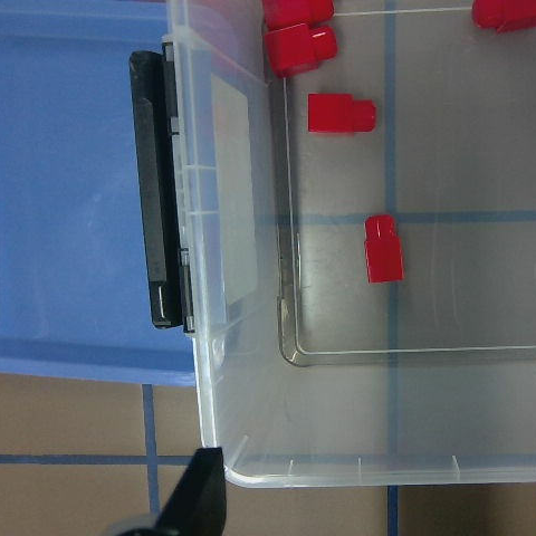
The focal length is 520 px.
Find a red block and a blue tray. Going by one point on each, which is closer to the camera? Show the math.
Red block: pixel (384, 254), depth ≈ 44.1 cm
Blue tray: pixel (64, 312), depth ≈ 49.6 cm
Comparison: 44.1 < 49.6
Answer: red block
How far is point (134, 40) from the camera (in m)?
0.456
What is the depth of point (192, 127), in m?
0.305
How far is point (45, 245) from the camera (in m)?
0.488
